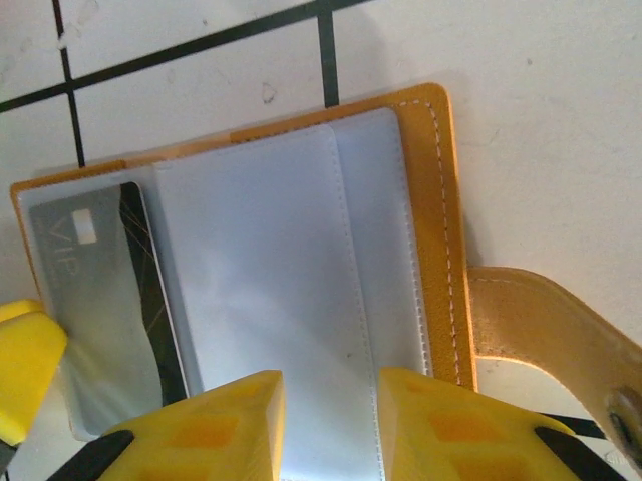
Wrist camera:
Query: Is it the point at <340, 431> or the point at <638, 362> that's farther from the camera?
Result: The point at <340, 431> is further.
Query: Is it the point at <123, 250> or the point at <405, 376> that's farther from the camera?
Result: The point at <123, 250> is further.
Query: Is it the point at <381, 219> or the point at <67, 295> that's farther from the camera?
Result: The point at <67, 295> is further.
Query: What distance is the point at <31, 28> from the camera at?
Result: About 142 mm.
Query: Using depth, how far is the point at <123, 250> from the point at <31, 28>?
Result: That's roughly 93 mm.
